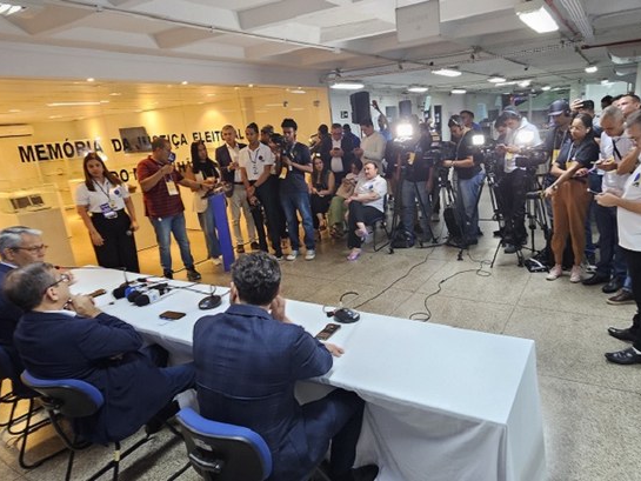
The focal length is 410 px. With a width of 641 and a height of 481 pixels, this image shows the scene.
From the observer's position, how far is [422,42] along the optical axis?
6444 mm

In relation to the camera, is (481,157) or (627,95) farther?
(481,157)

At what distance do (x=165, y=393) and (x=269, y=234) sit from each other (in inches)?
145

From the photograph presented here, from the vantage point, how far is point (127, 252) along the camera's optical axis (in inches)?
169

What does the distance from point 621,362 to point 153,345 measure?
9.28 ft

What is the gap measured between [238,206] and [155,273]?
4.55 ft

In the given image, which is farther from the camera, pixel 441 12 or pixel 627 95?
pixel 441 12

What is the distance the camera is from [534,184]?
14.5 ft

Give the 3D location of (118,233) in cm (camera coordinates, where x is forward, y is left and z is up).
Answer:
(415, 204, 7)

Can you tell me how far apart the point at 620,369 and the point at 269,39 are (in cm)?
467

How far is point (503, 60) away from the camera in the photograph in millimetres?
9147

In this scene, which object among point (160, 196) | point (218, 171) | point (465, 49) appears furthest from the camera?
point (465, 49)

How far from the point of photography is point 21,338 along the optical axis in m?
1.65

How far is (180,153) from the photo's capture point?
6.89m

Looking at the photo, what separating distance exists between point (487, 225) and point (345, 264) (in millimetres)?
2422

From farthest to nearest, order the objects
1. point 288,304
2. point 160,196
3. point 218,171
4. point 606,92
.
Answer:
1. point 606,92
2. point 218,171
3. point 160,196
4. point 288,304

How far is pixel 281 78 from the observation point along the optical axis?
7.07 meters

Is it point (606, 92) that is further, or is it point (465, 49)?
point (606, 92)

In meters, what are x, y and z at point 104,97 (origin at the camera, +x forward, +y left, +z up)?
(5.17, 2.72, 1.80)

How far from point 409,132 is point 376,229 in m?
1.74

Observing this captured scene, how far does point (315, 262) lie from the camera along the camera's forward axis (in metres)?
5.16

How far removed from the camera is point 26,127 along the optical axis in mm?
5881

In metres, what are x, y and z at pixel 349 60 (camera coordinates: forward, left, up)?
(7.50, -0.54, 3.30)
